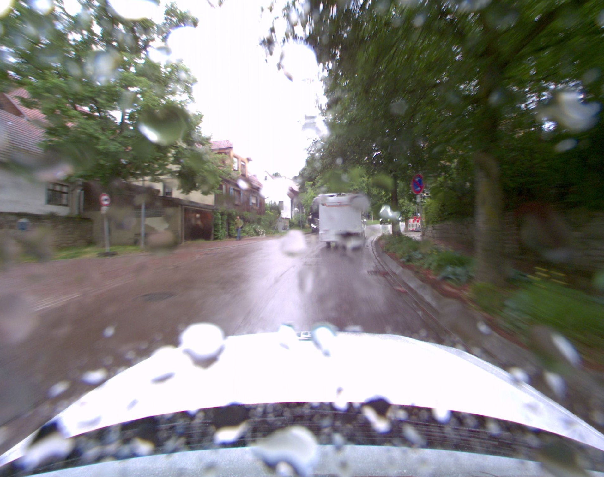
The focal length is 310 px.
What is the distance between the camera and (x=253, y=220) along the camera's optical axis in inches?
1232

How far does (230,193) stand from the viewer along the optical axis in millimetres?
26729

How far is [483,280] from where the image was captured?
5.13 meters

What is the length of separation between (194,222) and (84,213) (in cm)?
748

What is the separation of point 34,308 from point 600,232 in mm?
11364

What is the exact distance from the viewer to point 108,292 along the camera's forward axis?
6.83m

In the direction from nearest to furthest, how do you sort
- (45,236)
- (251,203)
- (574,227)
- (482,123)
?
(482,123), (574,227), (45,236), (251,203)

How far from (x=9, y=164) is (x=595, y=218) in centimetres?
2332

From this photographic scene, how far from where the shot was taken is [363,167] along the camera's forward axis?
56.7ft

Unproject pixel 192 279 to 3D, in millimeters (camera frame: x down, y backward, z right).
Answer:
(1009, -7982, -2798)

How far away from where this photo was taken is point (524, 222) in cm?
946

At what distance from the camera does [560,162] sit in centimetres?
697

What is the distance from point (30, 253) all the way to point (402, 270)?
18.7 meters

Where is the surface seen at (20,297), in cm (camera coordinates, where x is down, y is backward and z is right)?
(118, -650, -581)

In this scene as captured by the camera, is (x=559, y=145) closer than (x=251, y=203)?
Yes

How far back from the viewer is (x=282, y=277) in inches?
316

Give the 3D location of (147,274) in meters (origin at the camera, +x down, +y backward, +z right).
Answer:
(0.99, -9.01, -4.47)

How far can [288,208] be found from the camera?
47624 millimetres

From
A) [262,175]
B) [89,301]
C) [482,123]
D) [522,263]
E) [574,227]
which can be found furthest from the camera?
[262,175]

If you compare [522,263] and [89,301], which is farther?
[522,263]

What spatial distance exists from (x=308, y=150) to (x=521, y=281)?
1495 centimetres

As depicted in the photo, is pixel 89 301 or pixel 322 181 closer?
pixel 89 301

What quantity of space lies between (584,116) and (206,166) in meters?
15.6
